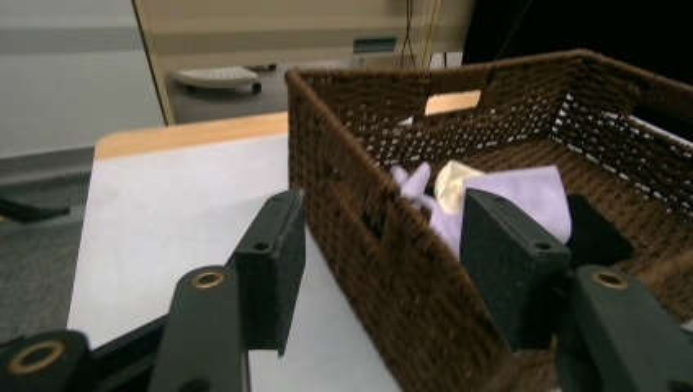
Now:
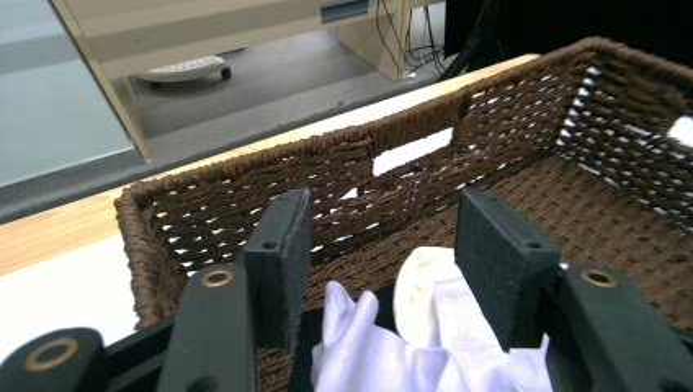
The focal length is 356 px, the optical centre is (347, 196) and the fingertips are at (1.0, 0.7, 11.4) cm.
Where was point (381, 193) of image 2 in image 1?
[428, 126]
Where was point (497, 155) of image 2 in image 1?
[509, 124]
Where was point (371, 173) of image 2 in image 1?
[424, 110]
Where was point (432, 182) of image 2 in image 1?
[462, 130]
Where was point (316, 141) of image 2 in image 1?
[398, 71]
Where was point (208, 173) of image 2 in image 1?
[335, 72]
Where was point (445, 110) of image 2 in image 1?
[478, 74]
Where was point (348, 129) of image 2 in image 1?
[417, 69]
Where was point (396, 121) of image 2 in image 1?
[447, 73]
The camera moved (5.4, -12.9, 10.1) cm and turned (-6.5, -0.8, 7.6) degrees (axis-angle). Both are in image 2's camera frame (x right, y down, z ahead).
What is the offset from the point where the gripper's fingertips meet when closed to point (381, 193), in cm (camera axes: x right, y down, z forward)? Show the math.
Match in image 1: (428, 126)
Lens distortion: small
Without the rotation = (428, 126) rotated by (6.5, 0.8, -7.6) degrees = (423, 72)
Disparity in y = 72 - 193 = -121 px
Pixels from centre = 72 - 196 = -124 px
Depth = (focal length * move down - pixels from centre * move ahead) / disparity = (356 * (-12.9) - (-124) * 10.1) / (-121) = (-4592.4 - (-1252.4)) / (-121) = -3340 / (-121) = 27.6 cm
Right of the camera = (x - centre x) * depth / focal length = (381 - 347) * 27.6 / 356 = 2.6 cm
Down from the camera = (y - centre y) * depth / focal length = (193 - 196) * 27.6 / 356 = -0.2 cm
From the fingertips = (right, down, depth) - fingertips = (2.6, -0.2, 27.6) - (1.0, 0.7, 11.4) = (1.6, -0.9, 16.2) cm
Would closing now pinch that exact spot? no
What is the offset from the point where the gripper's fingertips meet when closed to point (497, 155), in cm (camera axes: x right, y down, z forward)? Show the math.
Match in image 1: (509, 124)
Lens distortion: small
Without the rotation = (509, 124) rotated by (6.5, 0.8, -7.6) degrees = (506, 58)
Disparity in y = 58 - 155 = -97 px
Pixels from centre = 58 - 196 = -138 px
Depth = (focal length * move down - pixels from centre * move ahead) / disparity = (356 * (-12.9) - (-138) * 10.1) / (-97) = (-4592.4 - (-1393.8)) / (-97) = -3198.6 / (-97) = 33.0 cm
Right of the camera = (x - centre x) * depth / focal length = (497 - 347) * 33.0 / 356 = 13.9 cm
Down from the camera = (y - centre y) * depth / focal length = (155 - 196) * 33.0 / 356 = -3.8 cm
From the fingertips = (right, down, depth) - fingertips = (13.9, -3.8, 33.0) - (1.0, 0.7, 11.4) = (12.9, -4.5, 21.6) cm
Would closing now pinch that exact spot? no
